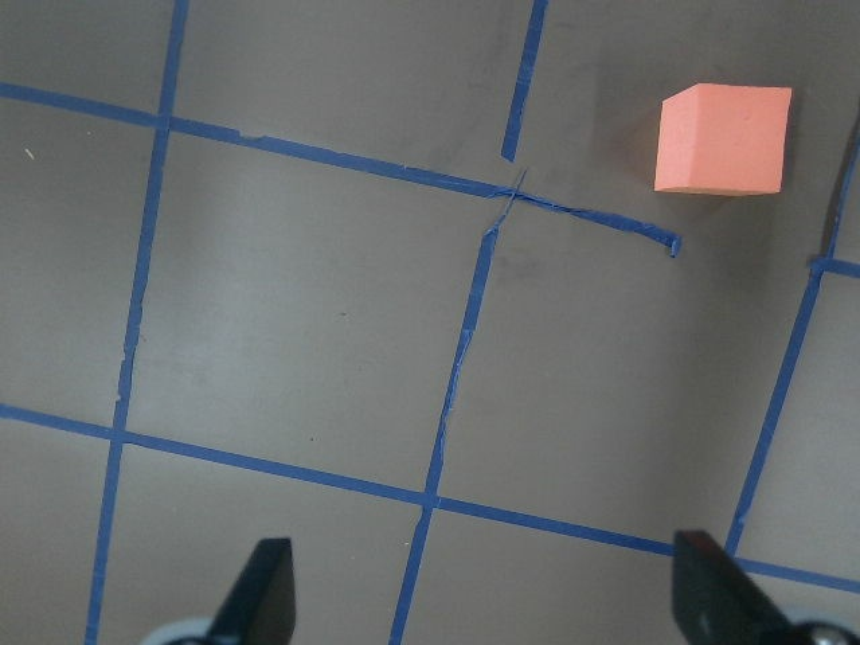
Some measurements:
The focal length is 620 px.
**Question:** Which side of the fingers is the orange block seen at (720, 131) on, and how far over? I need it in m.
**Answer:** right 0.161 meters

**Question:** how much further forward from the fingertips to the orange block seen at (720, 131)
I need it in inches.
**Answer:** ~9.3 inches

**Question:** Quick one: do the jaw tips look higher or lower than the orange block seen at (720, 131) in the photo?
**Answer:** lower

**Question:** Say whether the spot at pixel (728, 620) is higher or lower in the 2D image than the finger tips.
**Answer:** lower

